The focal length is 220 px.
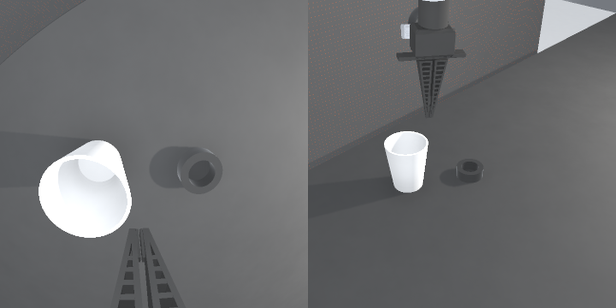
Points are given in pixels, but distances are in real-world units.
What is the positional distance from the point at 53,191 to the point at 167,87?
156 millimetres

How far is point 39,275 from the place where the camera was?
0.294 meters

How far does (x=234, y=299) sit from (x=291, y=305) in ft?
0.826

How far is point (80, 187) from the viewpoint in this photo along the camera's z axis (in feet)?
0.731

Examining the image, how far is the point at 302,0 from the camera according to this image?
206 mm

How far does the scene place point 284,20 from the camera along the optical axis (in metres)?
0.215

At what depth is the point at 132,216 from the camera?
0.271m

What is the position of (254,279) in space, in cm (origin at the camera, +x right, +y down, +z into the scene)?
(20.2, 23.6, 34.5)

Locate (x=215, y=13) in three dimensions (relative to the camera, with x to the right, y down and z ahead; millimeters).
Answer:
(75, -156, 207)

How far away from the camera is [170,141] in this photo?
0.246 m

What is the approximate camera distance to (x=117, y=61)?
0.214 meters

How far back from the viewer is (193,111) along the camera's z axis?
239 mm

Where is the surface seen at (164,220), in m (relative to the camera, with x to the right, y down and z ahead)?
(0.015, 0.086, 0.277)

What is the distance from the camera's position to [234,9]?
20.7cm

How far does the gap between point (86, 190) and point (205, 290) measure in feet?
0.951

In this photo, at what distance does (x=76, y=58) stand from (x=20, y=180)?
16.7 cm

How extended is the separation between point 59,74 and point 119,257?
257 millimetres
